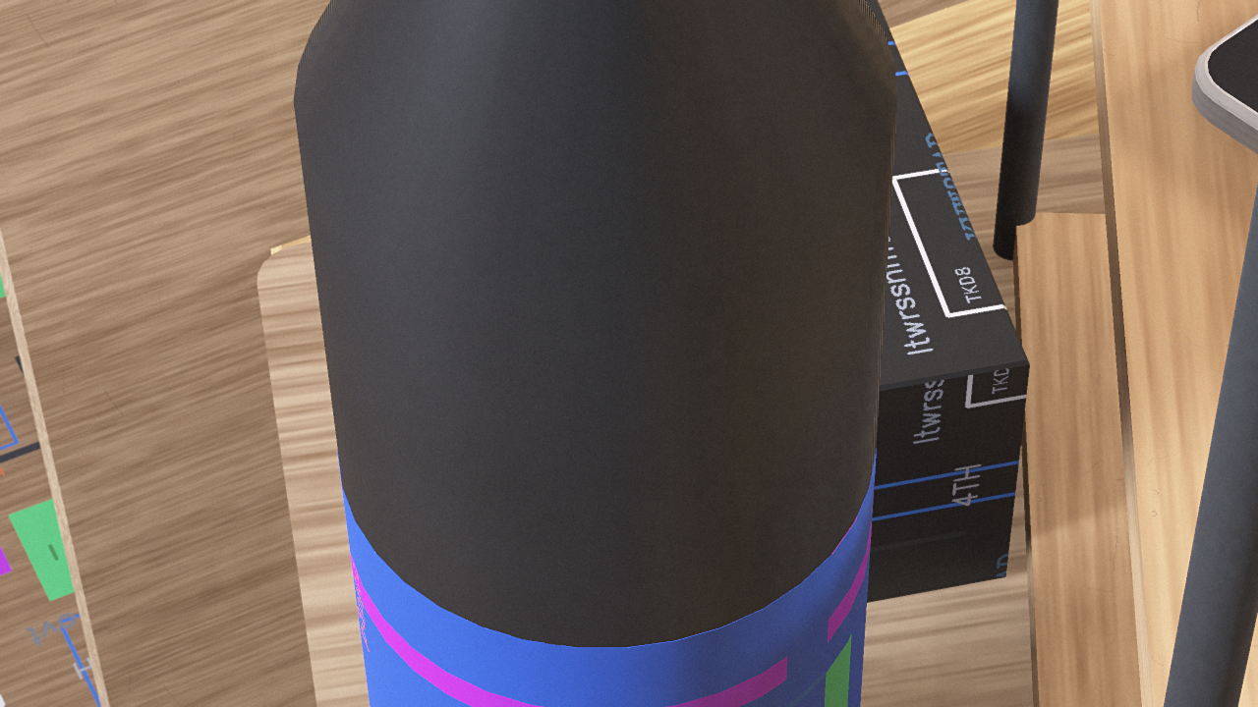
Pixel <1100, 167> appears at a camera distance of 78.1 centimeters.
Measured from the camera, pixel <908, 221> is 66.9 centimeters away.
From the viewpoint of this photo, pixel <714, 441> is 45.6 centimeters away.
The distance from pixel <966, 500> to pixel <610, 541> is 21.5 centimeters.
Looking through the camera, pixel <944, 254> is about 66.2 centimeters away.
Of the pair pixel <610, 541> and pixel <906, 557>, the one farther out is pixel <906, 557>.
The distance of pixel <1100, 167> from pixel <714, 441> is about 34.6 centimeters.
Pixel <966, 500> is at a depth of 66.9 centimeters.
